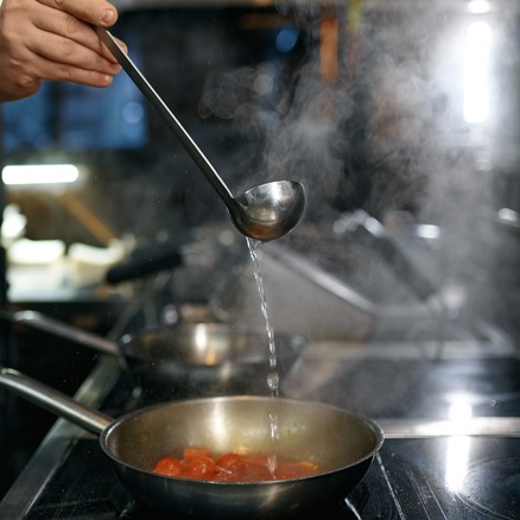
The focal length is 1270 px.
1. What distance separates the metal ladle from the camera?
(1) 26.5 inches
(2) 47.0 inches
(2) 47.0 inches
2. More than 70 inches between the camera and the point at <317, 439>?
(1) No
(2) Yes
(1) No
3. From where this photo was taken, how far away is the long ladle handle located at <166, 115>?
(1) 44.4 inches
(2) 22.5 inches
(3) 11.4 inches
(1) 44.4 inches
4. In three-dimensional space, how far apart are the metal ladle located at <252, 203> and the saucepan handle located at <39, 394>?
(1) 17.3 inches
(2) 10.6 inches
(2) 10.6 inches
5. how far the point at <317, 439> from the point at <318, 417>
0.8 inches
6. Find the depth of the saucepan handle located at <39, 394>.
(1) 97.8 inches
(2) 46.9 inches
(2) 46.9 inches
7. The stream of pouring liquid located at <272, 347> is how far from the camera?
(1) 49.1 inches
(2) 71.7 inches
(1) 49.1 inches
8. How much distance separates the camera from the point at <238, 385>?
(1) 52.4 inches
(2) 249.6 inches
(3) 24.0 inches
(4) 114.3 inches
(1) 52.4 inches
